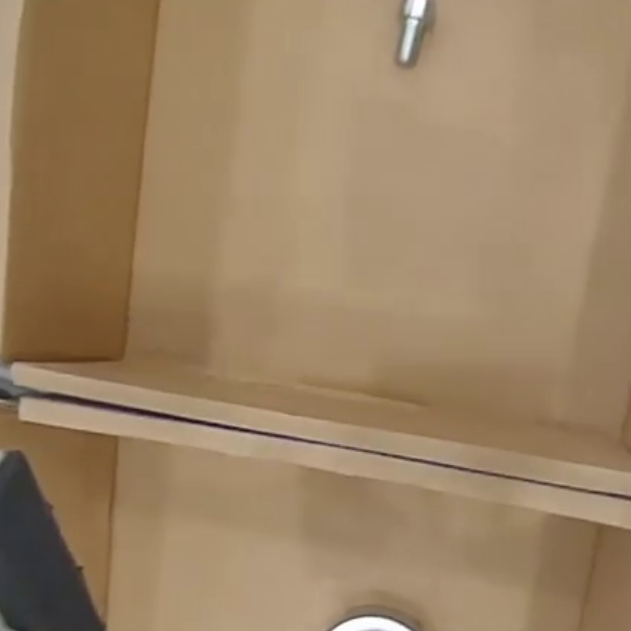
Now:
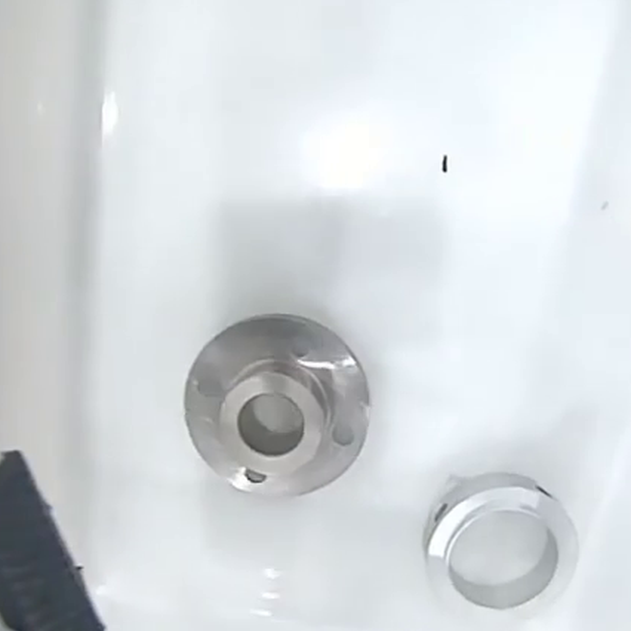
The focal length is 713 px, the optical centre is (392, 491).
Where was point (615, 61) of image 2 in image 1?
out of view
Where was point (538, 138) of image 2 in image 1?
out of view
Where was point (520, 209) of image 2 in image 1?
out of view
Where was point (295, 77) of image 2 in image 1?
out of view
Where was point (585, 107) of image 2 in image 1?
out of view
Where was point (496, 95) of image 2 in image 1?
out of view
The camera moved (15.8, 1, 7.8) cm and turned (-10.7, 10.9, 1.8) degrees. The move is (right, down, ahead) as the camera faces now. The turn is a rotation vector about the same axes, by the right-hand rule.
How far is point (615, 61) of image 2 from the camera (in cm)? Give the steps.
Same point in image 1: out of view, so can't triangulate
Depth ≈ 19.2 cm
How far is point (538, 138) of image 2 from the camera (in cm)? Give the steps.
Same point in image 1: out of view, so can't triangulate
Depth ≈ 19.8 cm
